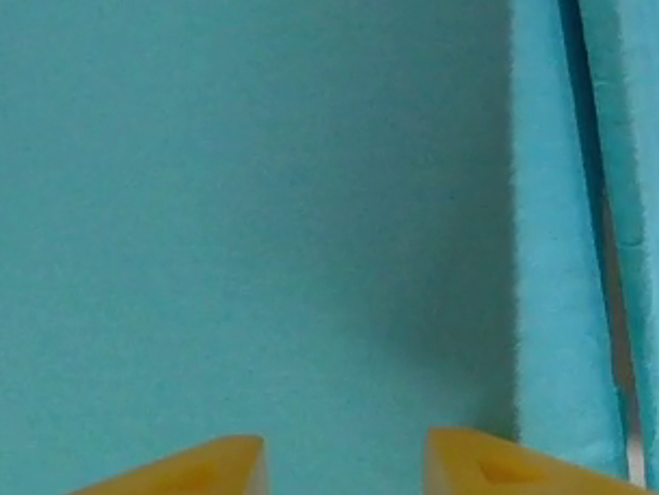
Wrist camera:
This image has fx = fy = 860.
| the box seen at <195, 197> depth value | 13.0 centimetres |
| closer to camera (point <11, 277> vs point <543, 126>) | Point <543, 126> |
| point <523, 362> depth estimate | 9.8 centimetres |
| closest to lens, point <221, 411> or point <508, 68> | Point <508, 68> |
| point <461, 3> camera range | 10.2 centimetres |
| Distance (the box seen at <195, 197>, point <543, 126>) | 5.4 centimetres |
| 3D dist point <11, 277> to point <461, 3> | 10.3 centimetres |
